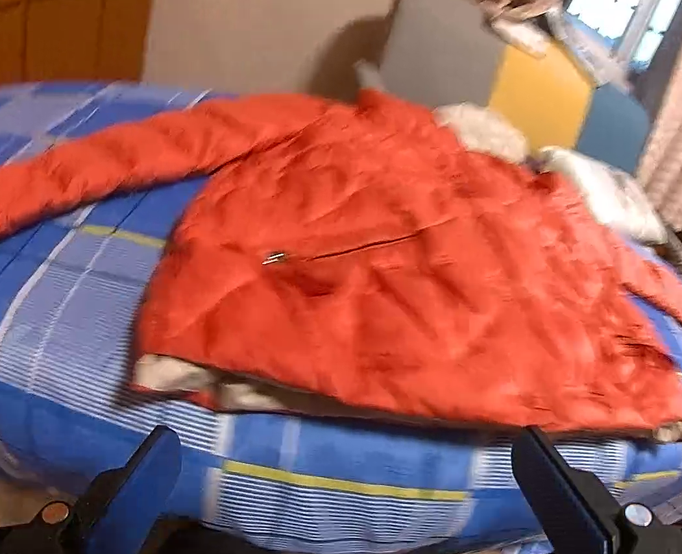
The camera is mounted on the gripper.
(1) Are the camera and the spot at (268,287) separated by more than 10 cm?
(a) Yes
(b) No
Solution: a
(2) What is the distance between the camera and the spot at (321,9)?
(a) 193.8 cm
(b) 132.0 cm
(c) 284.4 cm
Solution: b
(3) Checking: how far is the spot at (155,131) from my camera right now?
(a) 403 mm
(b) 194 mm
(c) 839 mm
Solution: a
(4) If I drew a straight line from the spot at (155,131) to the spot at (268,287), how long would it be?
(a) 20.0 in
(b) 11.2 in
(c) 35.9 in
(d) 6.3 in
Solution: b
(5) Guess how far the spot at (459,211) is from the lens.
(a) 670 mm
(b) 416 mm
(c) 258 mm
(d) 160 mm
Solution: b
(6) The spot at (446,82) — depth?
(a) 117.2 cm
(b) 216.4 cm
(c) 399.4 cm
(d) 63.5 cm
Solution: a
